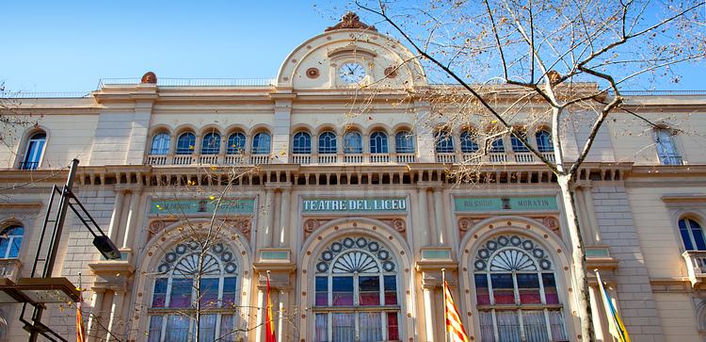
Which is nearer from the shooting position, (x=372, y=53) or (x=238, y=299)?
(x=238, y=299)

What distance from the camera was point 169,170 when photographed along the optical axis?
80.9ft

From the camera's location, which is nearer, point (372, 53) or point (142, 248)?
point (142, 248)

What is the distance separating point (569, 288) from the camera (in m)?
22.7

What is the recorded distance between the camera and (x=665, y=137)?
26844 millimetres

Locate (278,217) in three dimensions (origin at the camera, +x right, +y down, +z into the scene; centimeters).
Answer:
(-294, 181, 2384)

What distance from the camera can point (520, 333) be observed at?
2192 cm

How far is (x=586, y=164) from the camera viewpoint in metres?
24.7

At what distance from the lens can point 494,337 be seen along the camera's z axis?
21781 millimetres

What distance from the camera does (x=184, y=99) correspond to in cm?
2695

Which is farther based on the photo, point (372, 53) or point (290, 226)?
point (372, 53)

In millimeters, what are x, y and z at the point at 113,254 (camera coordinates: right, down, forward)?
(-5027, 1758, 12750)

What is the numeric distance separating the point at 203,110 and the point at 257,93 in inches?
98.3

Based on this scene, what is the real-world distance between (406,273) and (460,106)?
7.55m

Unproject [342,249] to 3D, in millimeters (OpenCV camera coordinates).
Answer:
(-425, 3064, 23828)

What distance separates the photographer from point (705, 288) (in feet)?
73.7

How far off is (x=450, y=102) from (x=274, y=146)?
26.6 feet

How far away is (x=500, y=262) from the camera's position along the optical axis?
23.5 metres

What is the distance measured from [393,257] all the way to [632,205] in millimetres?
9937

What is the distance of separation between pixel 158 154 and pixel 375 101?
965cm

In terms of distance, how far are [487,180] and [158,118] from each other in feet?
47.3
